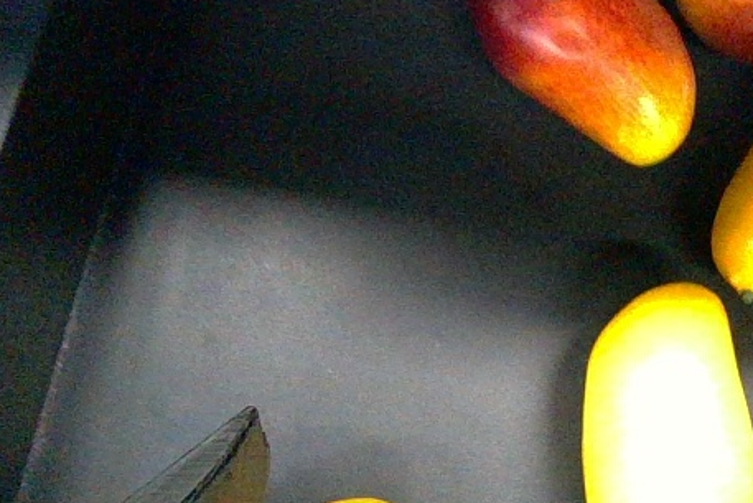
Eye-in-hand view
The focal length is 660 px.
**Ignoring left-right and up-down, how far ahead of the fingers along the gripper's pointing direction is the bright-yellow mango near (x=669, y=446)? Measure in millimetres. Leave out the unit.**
90

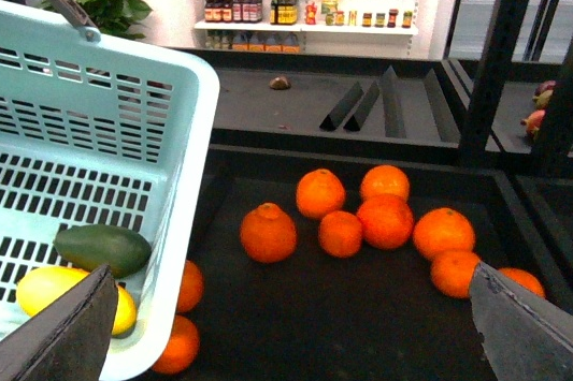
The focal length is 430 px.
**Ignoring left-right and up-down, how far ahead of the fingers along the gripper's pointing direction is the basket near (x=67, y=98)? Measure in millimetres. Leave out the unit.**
363

